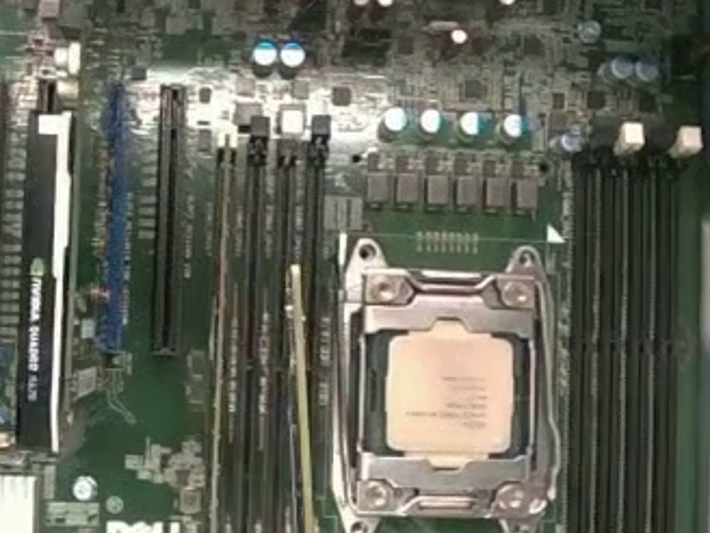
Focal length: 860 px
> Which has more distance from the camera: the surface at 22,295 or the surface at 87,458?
the surface at 87,458
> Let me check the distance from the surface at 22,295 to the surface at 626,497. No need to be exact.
~214 millimetres
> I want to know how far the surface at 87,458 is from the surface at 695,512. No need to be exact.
~212 millimetres
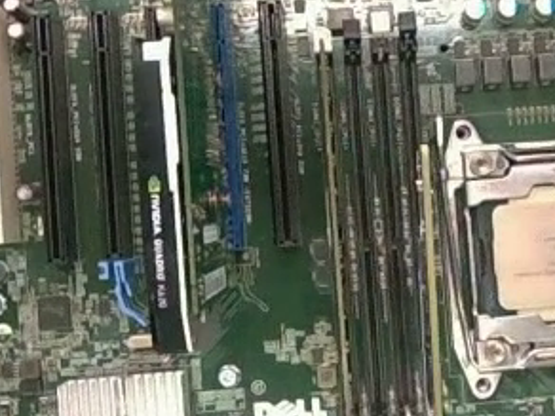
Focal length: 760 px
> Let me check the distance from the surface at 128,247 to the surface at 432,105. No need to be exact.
~123 millimetres
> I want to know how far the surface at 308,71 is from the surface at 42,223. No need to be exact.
~112 millimetres
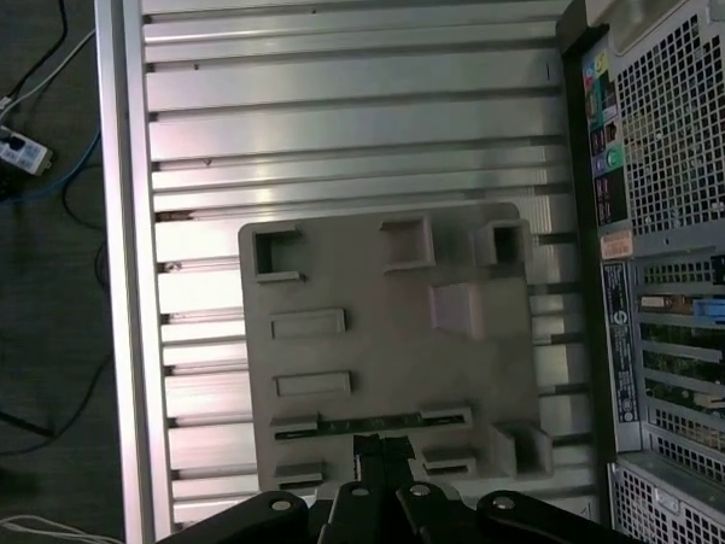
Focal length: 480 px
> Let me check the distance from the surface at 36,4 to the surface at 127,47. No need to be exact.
~1191 millimetres
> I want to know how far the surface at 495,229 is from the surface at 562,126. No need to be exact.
~119 millimetres
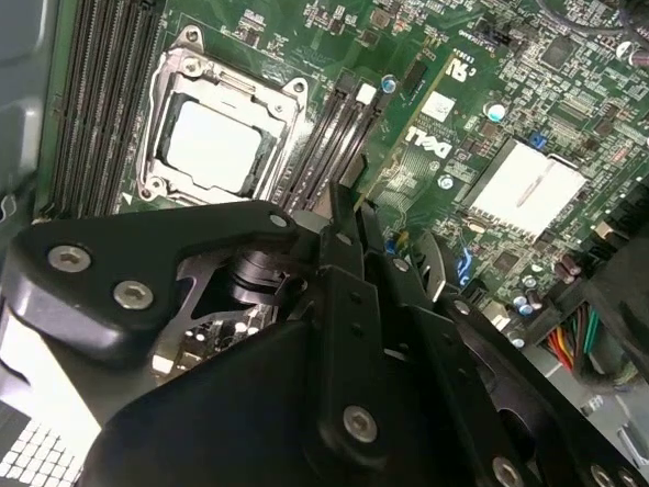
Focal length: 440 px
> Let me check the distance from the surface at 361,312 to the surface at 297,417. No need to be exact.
~29 millimetres
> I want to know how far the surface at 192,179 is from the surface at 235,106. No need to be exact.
~50 millimetres
